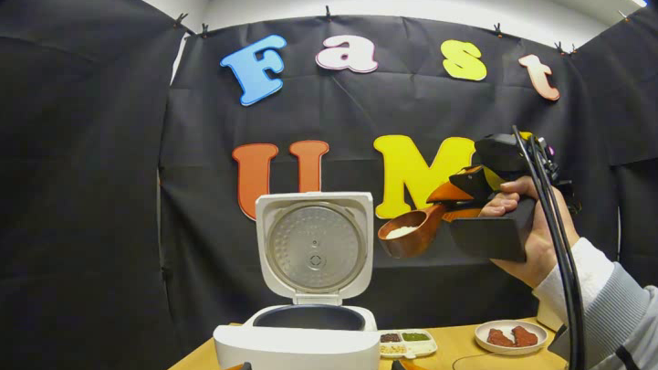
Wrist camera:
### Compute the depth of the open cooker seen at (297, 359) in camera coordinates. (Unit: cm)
It's 26.5cm away.

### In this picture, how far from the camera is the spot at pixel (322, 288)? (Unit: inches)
I'd estimate 21.3in.

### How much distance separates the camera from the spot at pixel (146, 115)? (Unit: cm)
I'd say 89.0cm.

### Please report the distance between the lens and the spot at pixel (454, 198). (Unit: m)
The depth is 0.351m.

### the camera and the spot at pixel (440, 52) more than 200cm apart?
no

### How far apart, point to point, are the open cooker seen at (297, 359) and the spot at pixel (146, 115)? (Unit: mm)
1030mm or so.

